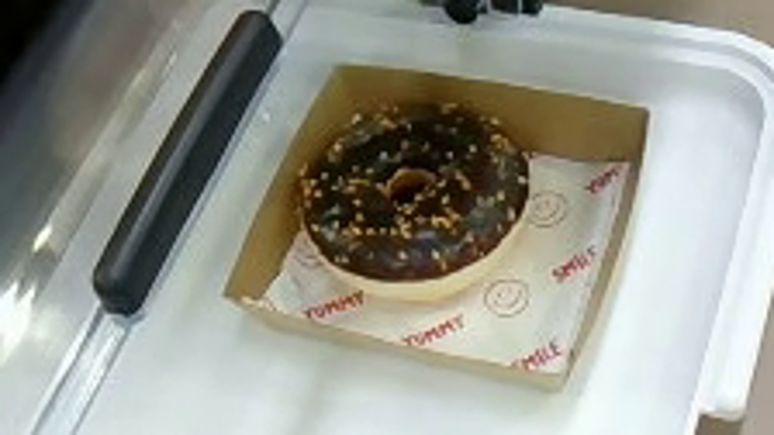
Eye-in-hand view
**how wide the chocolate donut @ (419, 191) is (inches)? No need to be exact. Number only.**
4

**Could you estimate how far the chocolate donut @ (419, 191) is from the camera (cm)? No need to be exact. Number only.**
50

